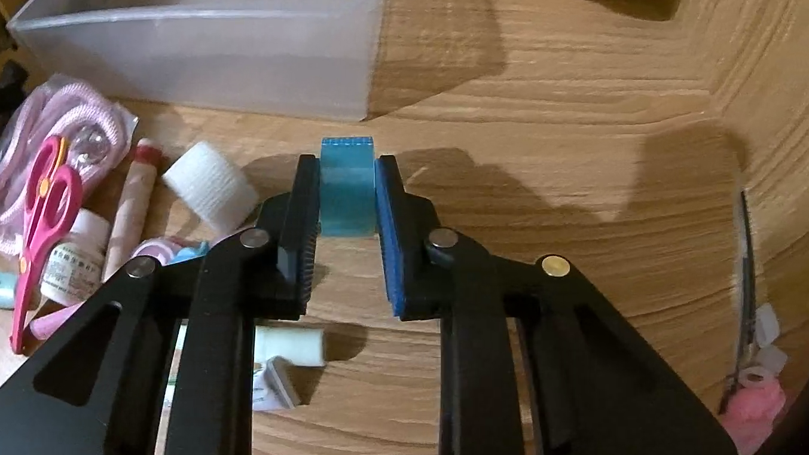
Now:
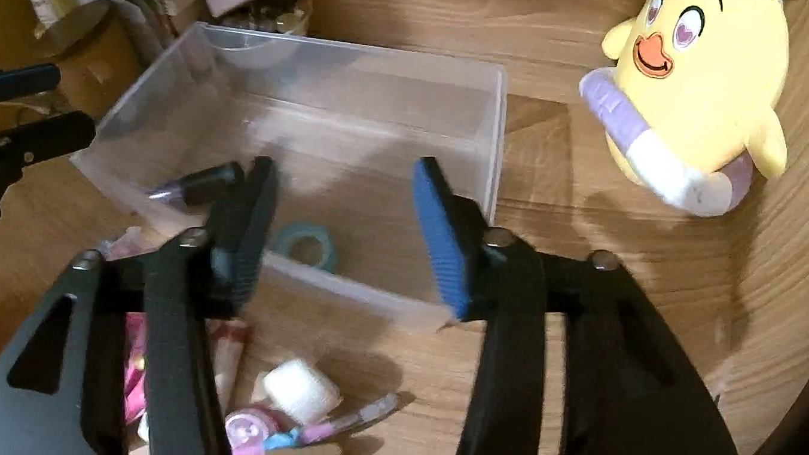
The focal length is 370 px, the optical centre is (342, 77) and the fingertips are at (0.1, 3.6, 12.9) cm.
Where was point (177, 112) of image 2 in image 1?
out of view
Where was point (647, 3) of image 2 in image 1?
out of view
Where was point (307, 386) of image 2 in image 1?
[206, 162]
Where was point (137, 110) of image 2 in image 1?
out of view
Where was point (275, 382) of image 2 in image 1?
[172, 168]
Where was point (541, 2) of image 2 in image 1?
out of view
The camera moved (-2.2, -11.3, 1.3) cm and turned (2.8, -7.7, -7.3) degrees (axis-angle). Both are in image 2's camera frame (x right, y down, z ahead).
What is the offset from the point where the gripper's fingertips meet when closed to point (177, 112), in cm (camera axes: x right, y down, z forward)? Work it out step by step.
In image 1: out of view, so can't triangulate
Depth ~ 29.5 cm
Right of the camera ~ -14.2 cm
Down from the camera ~ 2.9 cm
From the fingertips = (right, down, depth) - fingertips = (-14.2, 2.9, 29.5) - (0.1, 3.6, 12.9) = (-14.3, -0.7, 16.6) cm
Would the fingertips close on that exact spot? no
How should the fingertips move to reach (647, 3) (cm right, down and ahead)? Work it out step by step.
In image 1: out of view, so can't triangulate
Depth ~ 20.2 cm
Right of the camera ~ 22.7 cm
Down from the camera ~ -5.6 cm
From the fingertips = (right, down, depth) - fingertips = (22.7, -5.6, 20.2) - (0.1, 3.6, 12.9) = (22.6, -9.2, 7.3) cm
Would the fingertips close on that exact spot? no
